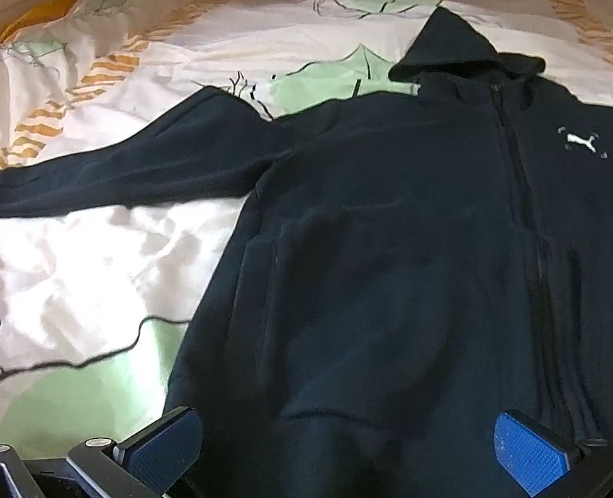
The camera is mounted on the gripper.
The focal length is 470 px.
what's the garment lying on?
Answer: It's spread out on a white printed fabric, like a bed sheet or cover.
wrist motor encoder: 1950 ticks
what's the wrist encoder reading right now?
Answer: 1950 ticks
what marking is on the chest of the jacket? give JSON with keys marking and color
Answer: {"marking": "leaping cat logo", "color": "white"}
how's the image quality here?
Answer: A bit soft and grainy, but usable
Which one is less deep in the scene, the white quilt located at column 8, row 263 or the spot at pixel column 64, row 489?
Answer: The spot at pixel column 64, row 489
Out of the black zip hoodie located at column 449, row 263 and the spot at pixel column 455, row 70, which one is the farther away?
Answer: The spot at pixel column 455, row 70
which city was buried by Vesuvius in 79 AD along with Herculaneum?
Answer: Pompeii
